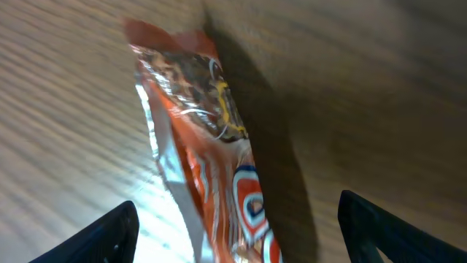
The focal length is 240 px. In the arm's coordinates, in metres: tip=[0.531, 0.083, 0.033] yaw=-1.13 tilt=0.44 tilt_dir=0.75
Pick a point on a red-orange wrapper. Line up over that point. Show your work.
Red-orange wrapper: at (211, 168)
Spot straight below the gripper: (233, 212)
Gap right in the picture ≈ -0.011 m
Gap up in the picture ≈ 0.017 m
Picture right, in the arm's axes = (cos(yaw), sin(yaw)) = (cos(-1.13), sin(-1.13)) = (0.427, -0.904)
Picture up, in the arm's axes = (-sin(yaw), cos(yaw)) = (0.904, 0.427)
Move = gap right · picture right + gap up · picture up = -0.011 · (0.427, -0.904) + 0.017 · (0.904, 0.427) = (0.011, 0.017) m
New position = tip + move = (0.531, 0.083) + (0.011, 0.017) = (0.542, 0.100) m
Length of the move = √(0.011² + 0.017²) = 0.02025 m
Lined up to begin with (within 0.02 m)? 0.02025 ≥ 0.02, so no
